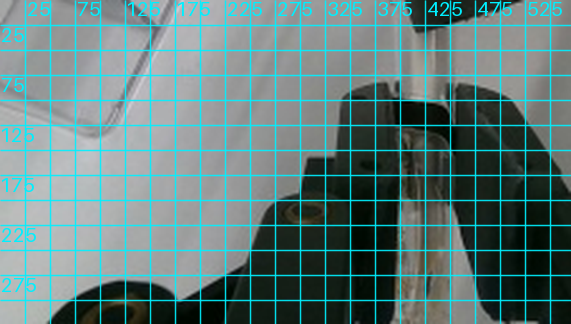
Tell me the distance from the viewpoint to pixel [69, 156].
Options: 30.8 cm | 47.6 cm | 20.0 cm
20.0 cm
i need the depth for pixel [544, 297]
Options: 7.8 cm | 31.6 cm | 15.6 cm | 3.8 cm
7.8 cm
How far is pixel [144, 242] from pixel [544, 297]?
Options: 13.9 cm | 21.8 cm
13.9 cm
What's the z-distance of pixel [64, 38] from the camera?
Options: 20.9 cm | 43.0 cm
20.9 cm
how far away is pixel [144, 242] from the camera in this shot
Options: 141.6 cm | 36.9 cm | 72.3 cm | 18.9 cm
18.9 cm
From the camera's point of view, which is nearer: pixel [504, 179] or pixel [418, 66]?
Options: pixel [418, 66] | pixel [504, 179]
pixel [504, 179]
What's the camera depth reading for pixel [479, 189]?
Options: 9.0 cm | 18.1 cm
9.0 cm
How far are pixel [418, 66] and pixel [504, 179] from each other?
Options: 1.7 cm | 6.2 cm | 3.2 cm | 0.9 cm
3.2 cm
